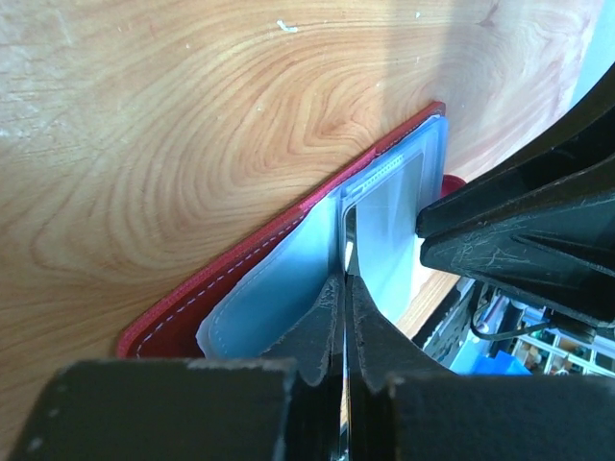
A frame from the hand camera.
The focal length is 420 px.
[request] Does the spot at pixel [139, 344] lie beyond 20cm of the camera?
[reply] No.
[request] Which is closest to the camera between the spot at pixel [114, 216] and the spot at pixel [549, 367]? Reply in plain English.
[reply] Comparing how far the spot at pixel [114, 216] and the spot at pixel [549, 367] are from the camera, the nearer is the spot at pixel [114, 216].
[request] Tell me if the spot at pixel [597, 215] is beyond 7.6cm from the camera.
[reply] Yes.
[request] From the camera, how far is the spot at pixel [527, 81]? Use centimeters. Reply in plain English.
[reply] The spot at pixel [527, 81] appears at a camera distance of 31cm.
[request] Along the viewing direction, how far away is the spot at pixel [510, 249]? Use centimeters. Reply in plain English.
[reply] From the lens, the spot at pixel [510, 249] is about 15cm away.
[request] For the log: distance between the spot at pixel [597, 215] and the spot at pixel [510, 249]? Use centimeters. Reply in plain English.
[reply] Measured in 3D, the distance from the spot at pixel [597, 215] to the spot at pixel [510, 249] is 3cm.
[request] What depth does the camera see the spot at pixel [192, 231] at? Use centimeters. Reply in plain English.
[reply] The distance from the camera to the spot at pixel [192, 231] is 9cm.
[request] How long would a straight line from the spot at pixel [549, 367] to the spot at pixel [114, 216] be? Use centimeters. Reply in plain English.
[reply] The distance separating the spot at pixel [549, 367] and the spot at pixel [114, 216] is roughly 582cm.
